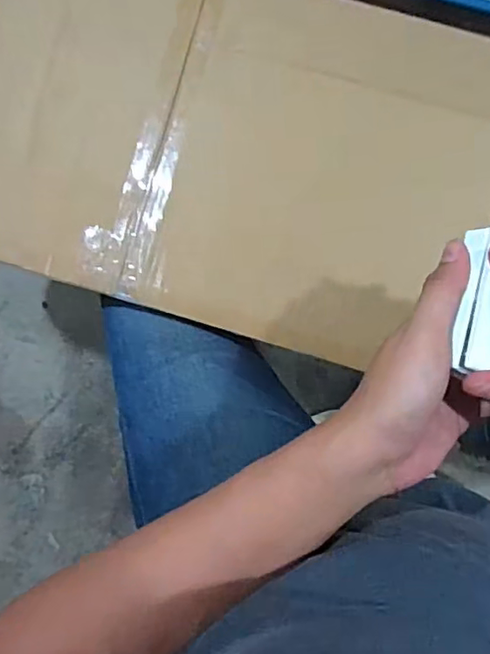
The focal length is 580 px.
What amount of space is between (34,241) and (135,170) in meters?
0.129

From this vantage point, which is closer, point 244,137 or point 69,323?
point 244,137

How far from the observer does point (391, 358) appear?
12.33 inches

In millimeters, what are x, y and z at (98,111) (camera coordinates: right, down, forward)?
(-147, -220, 607)

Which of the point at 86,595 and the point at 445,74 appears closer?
the point at 86,595

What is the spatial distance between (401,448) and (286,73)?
0.427m

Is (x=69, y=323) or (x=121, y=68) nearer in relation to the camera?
(x=121, y=68)

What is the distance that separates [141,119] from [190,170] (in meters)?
0.071

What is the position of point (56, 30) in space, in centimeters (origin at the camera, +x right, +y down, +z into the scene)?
(-19.2, -30.6, 61.8)

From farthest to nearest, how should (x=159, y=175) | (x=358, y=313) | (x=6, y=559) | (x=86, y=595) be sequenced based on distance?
(x=6, y=559), (x=159, y=175), (x=358, y=313), (x=86, y=595)

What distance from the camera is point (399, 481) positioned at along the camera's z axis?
32.2 cm

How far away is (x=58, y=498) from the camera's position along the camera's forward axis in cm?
135.5

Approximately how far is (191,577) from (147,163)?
41.2cm

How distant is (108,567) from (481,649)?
206 millimetres

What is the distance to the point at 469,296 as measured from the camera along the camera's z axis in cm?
31.6

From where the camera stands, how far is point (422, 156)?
0.572m

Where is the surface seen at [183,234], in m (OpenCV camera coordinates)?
(-0.060, -0.093, 0.595)

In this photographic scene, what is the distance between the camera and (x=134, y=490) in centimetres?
58.7

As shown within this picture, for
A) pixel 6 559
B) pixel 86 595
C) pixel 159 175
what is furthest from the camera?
pixel 6 559

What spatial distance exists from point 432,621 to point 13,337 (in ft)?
4.193

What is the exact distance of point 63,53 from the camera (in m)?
0.616

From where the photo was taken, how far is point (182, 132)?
594 mm

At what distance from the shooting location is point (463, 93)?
550 millimetres
